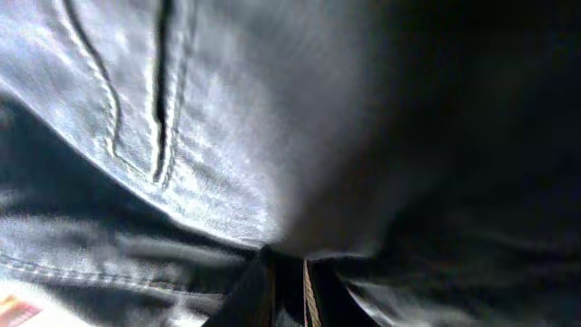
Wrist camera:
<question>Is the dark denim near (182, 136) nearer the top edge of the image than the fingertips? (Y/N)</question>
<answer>Y</answer>
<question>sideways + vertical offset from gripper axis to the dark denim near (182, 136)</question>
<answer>left 3.4 cm and up 4.0 cm</answer>
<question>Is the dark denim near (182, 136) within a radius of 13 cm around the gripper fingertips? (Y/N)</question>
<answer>Y</answer>
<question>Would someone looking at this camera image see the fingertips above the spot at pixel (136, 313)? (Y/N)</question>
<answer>Y</answer>
